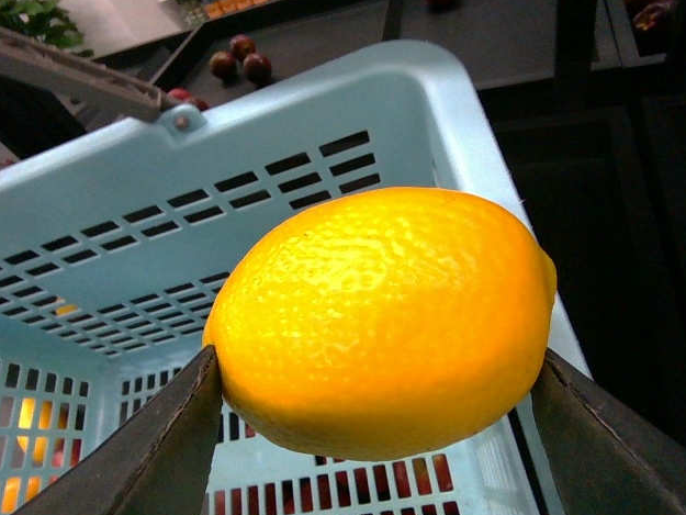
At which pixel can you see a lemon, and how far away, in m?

column 379, row 308, 0.08 metres

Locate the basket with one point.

column 122, row 203

